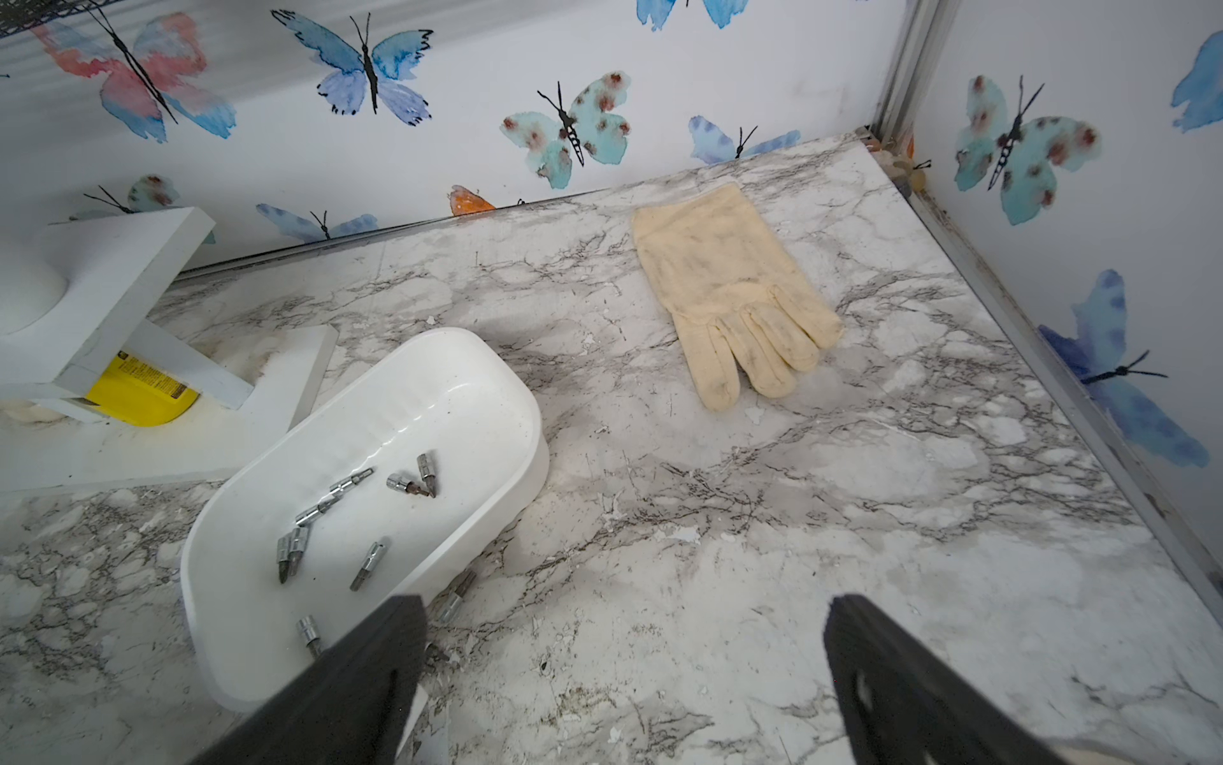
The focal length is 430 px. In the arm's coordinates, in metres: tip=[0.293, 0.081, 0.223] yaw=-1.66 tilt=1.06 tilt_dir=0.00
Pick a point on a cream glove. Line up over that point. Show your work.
Cream glove: pixel (732, 288)
Going straight down, the gripper lands at: (667, 667)
Offset right in the picture ~ 0.077 m
Offset up in the picture ~ 0.279 m
Picture right, in the arm's axes = (cos(yaw), sin(yaw)) = (cos(-1.66), sin(-1.66)) = (-0.089, -0.996)
Picture up, in the arm's axes = (-sin(yaw), cos(yaw)) = (0.996, -0.089)
Move = offset right * picture right + offset up * picture up = 0.077 * (-0.089, -0.996) + 0.279 * (0.996, -0.089) = (0.271, -0.102) m
Target = tip + move = (0.293, 0.081) + (0.271, -0.102) = (0.564, -0.021) m
Length of the move = sqrt(0.271**2 + (-0.102)**2) = 0.290 m
Lined up already (within 0.02 m)? 0.290 >= 0.02, so no
